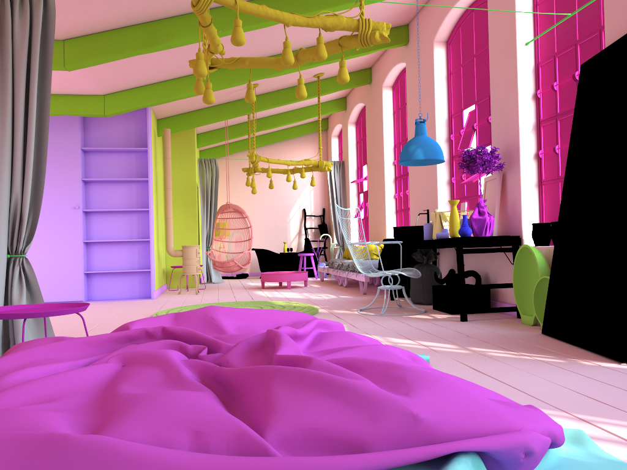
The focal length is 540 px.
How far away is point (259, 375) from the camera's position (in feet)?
4.70

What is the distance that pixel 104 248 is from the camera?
27.8 feet

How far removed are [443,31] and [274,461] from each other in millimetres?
7201

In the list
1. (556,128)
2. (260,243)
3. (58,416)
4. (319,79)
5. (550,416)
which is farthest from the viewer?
(260,243)

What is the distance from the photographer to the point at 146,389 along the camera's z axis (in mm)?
1522

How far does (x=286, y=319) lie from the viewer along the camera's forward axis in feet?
8.75

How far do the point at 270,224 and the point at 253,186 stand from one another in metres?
4.80

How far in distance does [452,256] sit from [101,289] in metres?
5.34

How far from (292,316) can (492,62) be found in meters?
4.41

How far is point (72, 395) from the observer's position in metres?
1.54

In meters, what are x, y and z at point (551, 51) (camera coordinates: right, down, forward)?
(2.28, -1.82, 5.21)

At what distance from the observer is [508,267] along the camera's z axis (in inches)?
223

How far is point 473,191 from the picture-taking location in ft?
22.5

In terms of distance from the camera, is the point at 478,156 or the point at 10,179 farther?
the point at 478,156

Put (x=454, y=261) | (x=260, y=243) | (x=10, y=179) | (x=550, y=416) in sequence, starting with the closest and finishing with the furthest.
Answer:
(x=550, y=416), (x=10, y=179), (x=454, y=261), (x=260, y=243)

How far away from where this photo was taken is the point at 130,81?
288 inches

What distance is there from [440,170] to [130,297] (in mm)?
5107

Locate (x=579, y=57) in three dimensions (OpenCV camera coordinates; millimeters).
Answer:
(2353, -1624, 4803)

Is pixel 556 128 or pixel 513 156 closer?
pixel 556 128

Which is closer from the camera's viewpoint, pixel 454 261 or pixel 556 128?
pixel 556 128

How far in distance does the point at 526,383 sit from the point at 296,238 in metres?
11.5

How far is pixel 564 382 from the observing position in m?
2.91

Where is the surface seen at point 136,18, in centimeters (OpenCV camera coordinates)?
(-180, -227, 554)
